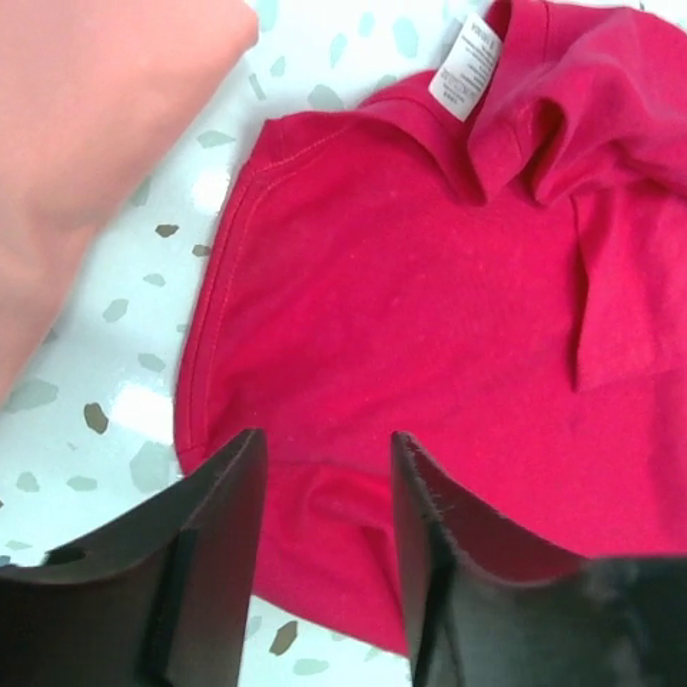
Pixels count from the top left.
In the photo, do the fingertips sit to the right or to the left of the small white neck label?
left
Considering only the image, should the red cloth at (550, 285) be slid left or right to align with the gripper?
left
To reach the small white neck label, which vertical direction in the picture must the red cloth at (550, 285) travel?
up
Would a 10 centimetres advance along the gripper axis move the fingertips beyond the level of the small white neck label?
nope
